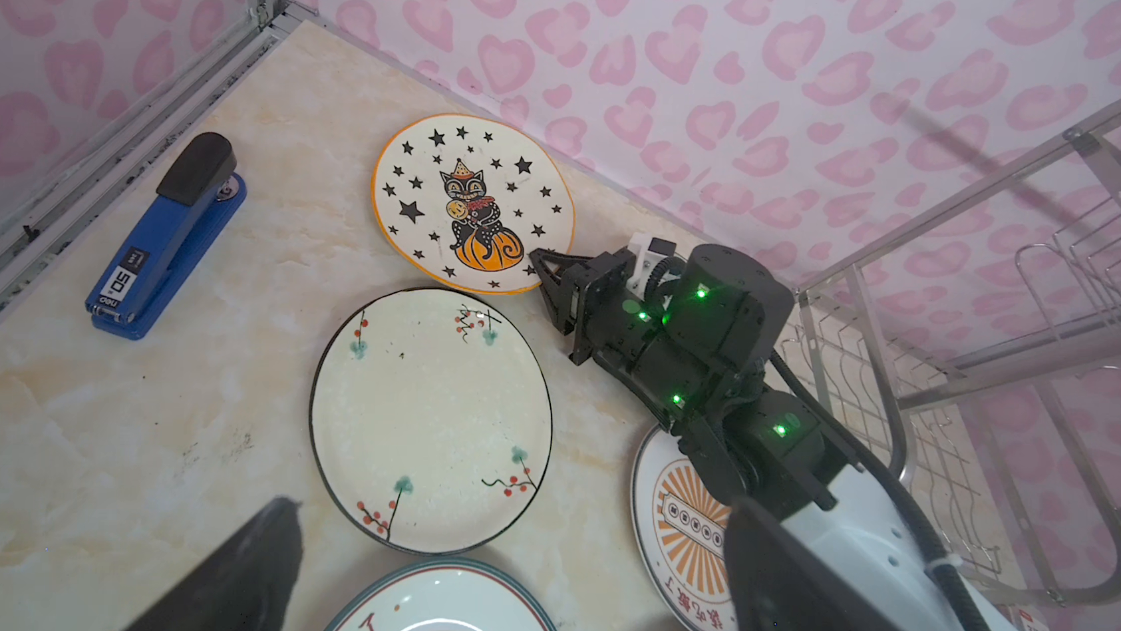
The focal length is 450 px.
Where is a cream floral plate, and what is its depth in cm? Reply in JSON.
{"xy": [428, 395], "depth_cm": 38.1}
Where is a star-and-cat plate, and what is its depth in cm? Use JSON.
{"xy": [468, 243], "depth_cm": 47.2}
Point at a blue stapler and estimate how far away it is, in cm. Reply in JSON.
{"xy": [198, 201], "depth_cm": 33.3}
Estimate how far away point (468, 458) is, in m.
0.37
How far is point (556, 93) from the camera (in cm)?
58.3
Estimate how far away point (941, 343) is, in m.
0.76
